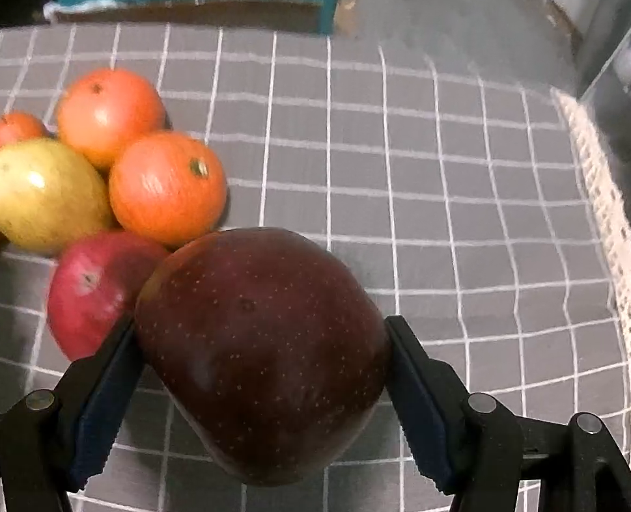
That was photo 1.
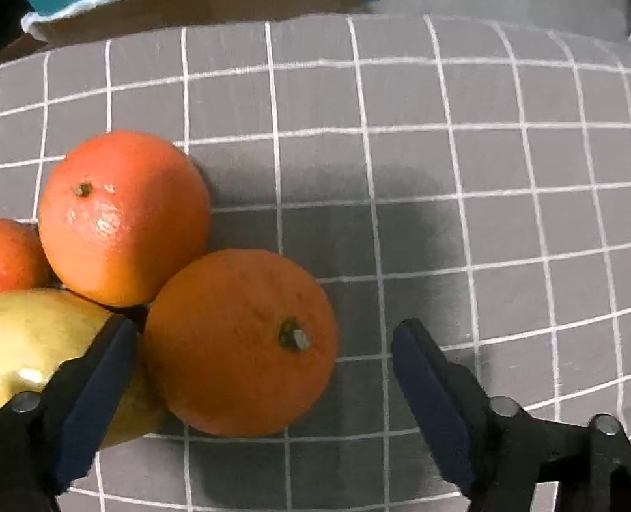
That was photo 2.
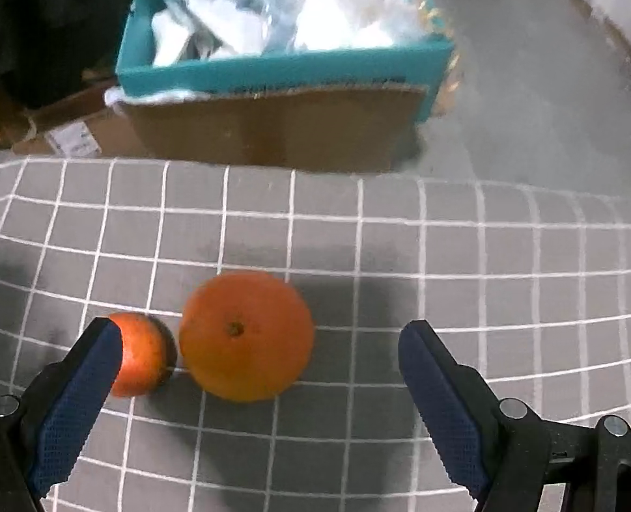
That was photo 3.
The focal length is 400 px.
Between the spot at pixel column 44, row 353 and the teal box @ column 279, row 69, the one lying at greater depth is the teal box @ column 279, row 69.
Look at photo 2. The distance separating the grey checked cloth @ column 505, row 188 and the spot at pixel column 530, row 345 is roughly 7.1 centimeters.
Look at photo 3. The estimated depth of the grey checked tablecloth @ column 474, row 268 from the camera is 23.7 centimeters.
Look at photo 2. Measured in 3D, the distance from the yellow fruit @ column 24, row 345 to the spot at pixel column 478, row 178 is 18.7 centimeters.
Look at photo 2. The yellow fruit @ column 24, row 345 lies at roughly 9.2 centimeters from the camera.
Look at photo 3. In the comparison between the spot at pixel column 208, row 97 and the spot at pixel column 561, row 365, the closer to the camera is the spot at pixel column 561, row 365.
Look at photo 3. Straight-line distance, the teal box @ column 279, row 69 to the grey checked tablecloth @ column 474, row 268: 25.3 centimeters.
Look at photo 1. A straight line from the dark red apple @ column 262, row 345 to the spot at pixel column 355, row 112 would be 22.3 centimeters long.
